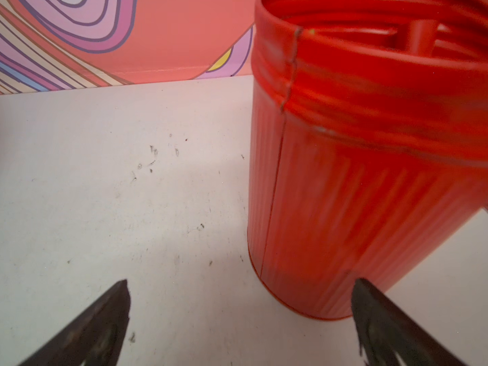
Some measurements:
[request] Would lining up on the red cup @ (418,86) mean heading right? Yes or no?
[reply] yes
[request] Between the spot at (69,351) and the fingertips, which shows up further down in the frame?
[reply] the spot at (69,351)
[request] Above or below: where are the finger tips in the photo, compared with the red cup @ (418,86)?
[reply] below
